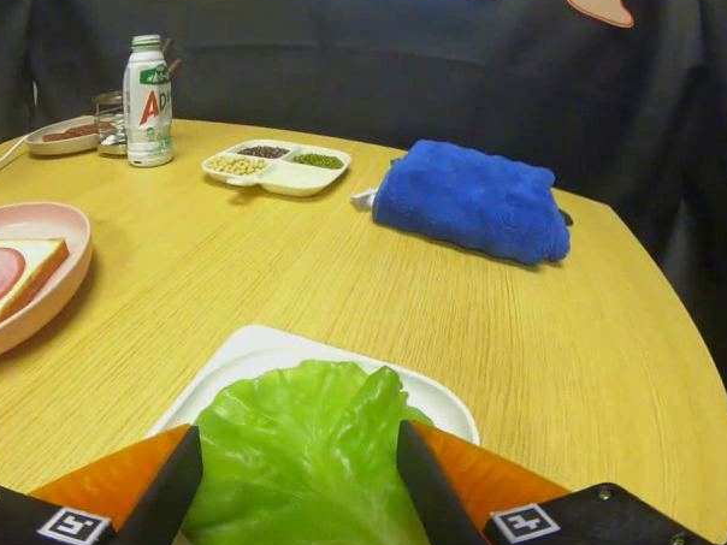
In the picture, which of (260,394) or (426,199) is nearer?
(260,394)

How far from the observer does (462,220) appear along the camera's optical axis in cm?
34.1

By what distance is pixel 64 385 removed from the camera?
0.525 ft

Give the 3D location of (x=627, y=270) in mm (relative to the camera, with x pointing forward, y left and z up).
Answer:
(376, -315, 1)

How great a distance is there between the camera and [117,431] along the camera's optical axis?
148mm

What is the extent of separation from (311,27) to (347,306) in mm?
625

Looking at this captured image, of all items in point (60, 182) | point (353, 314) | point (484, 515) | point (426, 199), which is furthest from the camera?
point (60, 182)

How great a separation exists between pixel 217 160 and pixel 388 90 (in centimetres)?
37.8

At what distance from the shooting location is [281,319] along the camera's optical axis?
0.794ft

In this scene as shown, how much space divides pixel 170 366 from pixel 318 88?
643 millimetres

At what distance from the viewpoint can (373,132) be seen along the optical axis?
0.685m

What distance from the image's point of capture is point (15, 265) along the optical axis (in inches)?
7.70

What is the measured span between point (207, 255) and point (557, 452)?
0.292 meters

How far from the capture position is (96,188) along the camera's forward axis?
370mm

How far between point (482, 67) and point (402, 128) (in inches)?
8.08

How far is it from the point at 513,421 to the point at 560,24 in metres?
0.725

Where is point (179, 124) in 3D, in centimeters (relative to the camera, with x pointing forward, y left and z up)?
(64.5, 34.9, 33.6)

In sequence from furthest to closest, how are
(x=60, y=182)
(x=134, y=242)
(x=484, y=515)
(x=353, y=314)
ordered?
(x=60, y=182)
(x=134, y=242)
(x=353, y=314)
(x=484, y=515)

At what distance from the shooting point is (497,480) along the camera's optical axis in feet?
0.313

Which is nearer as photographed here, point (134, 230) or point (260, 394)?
point (260, 394)

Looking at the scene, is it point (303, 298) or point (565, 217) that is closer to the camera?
point (303, 298)

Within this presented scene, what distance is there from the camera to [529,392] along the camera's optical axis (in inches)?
8.41

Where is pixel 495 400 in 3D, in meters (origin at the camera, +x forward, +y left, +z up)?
(0.207, -0.080, -0.085)
